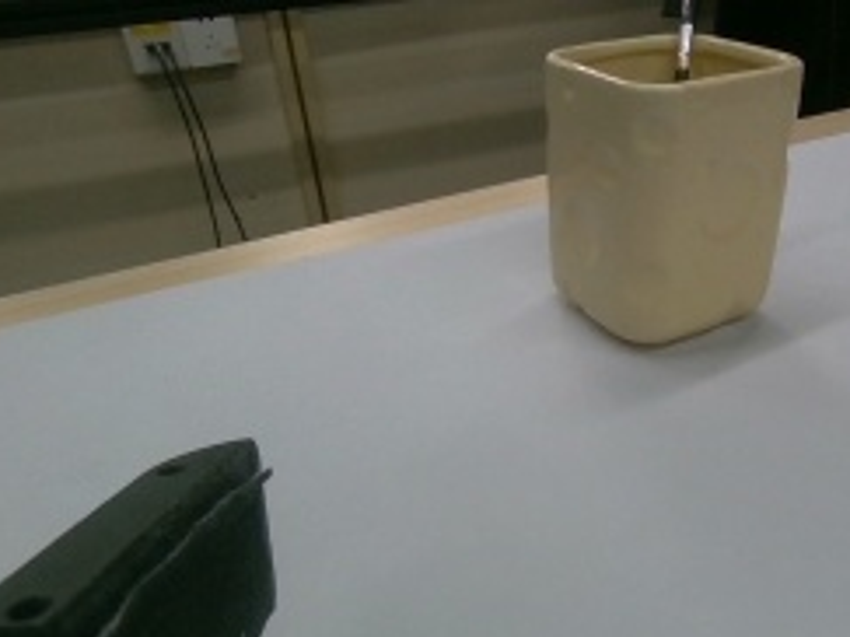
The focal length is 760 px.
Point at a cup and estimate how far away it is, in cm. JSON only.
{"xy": [666, 148], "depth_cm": 26.9}
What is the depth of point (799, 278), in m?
0.38
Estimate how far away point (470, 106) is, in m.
1.54
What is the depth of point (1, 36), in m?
0.87
